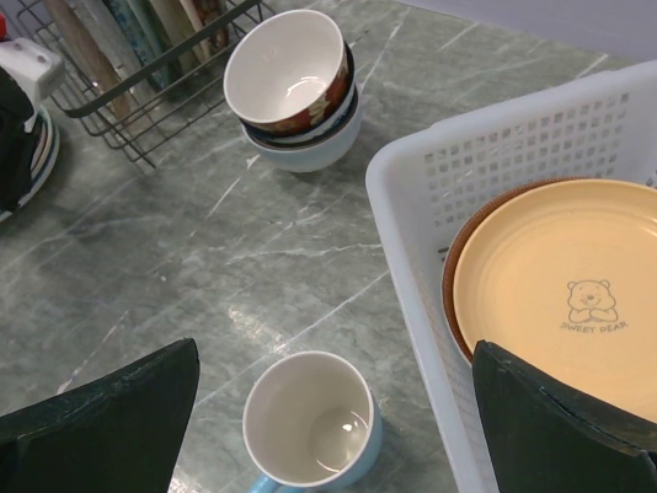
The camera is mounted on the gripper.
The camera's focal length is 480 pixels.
Q: Would rotating the camera to the left push the plastic bin located at [651, 123] further from the centre of view?
A: Yes
Q: Moving the plastic bin located at [651, 123] away from the photo's centre by pushing: which side is the pusher on, left or right?
A: Left
